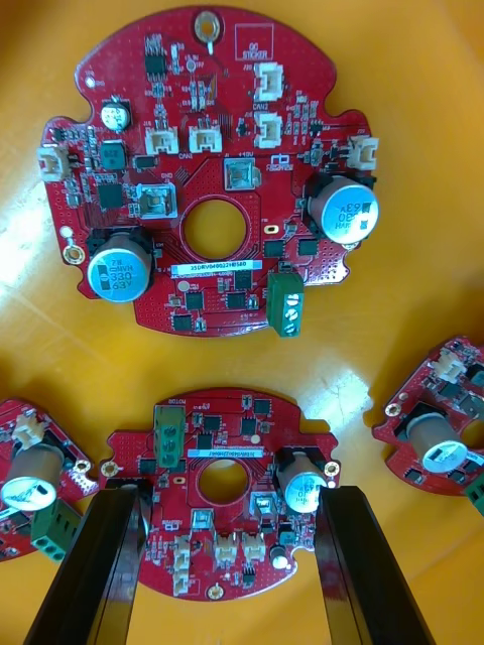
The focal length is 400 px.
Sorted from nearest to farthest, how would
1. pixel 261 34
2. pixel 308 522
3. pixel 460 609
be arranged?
pixel 261 34 < pixel 308 522 < pixel 460 609

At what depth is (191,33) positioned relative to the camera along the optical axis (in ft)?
0.308

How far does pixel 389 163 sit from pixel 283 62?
4.6cm

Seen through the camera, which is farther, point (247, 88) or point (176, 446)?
point (176, 446)

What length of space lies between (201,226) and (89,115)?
43 millimetres

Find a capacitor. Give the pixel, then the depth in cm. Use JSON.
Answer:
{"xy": [118, 273], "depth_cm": 10.3}

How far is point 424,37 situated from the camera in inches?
4.36

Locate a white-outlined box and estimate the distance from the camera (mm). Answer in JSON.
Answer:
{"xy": [255, 43], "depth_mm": 96}

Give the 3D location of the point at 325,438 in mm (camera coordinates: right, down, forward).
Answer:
(35, 48, 151)

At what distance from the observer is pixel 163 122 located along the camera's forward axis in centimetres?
10.2

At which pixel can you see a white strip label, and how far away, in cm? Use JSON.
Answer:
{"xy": [216, 267], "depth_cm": 12.3}

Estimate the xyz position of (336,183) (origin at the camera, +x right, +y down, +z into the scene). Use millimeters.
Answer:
(27, -34, 103)

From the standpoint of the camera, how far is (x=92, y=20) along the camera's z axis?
0.333 feet

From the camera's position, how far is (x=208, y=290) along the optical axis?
12.6 centimetres

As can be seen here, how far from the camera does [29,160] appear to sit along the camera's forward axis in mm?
110

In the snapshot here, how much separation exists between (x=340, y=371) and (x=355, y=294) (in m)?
0.030

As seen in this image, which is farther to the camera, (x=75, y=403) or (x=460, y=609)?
(x=460, y=609)

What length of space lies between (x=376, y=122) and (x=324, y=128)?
0.022 metres

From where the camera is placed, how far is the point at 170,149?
100 mm

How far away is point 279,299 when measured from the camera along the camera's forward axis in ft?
0.386
